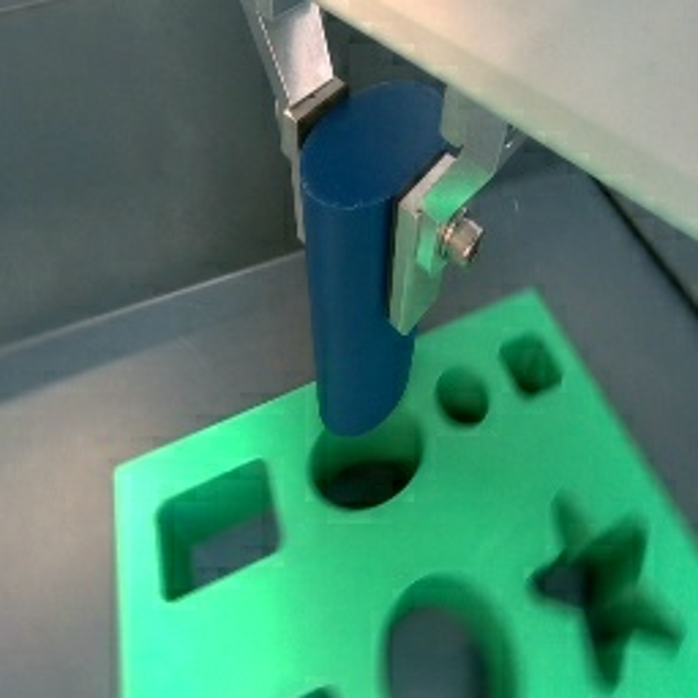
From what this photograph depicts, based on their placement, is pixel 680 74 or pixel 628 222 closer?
pixel 680 74

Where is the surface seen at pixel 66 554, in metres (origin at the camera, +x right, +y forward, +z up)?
(-0.150, 0.231, -0.085)

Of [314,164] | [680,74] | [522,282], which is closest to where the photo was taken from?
[680,74]

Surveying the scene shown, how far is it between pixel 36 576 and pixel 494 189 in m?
0.368

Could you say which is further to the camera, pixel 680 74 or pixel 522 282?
pixel 522 282

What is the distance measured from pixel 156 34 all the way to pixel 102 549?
0.215 metres

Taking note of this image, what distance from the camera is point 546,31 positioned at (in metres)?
0.067

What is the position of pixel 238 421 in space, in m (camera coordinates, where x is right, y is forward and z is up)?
(-0.050, 0.209, -0.027)

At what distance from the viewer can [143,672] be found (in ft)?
0.532

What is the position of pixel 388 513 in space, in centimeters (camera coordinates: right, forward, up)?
(2.1, 18.6, -5.4)

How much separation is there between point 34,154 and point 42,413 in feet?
0.391

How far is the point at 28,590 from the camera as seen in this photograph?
223 mm

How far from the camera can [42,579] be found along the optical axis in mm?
225

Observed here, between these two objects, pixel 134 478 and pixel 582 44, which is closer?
pixel 582 44

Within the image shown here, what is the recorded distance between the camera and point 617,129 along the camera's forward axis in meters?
0.065

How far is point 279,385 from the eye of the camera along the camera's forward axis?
0.900 feet

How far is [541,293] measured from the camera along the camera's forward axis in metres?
0.301

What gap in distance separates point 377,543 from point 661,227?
0.922ft

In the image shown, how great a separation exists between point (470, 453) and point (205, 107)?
0.213 metres

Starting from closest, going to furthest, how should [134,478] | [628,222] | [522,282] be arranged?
[134,478] < [522,282] < [628,222]

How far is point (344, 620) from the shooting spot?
0.552ft

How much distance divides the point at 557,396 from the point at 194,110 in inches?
9.35

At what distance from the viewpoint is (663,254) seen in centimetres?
30.3
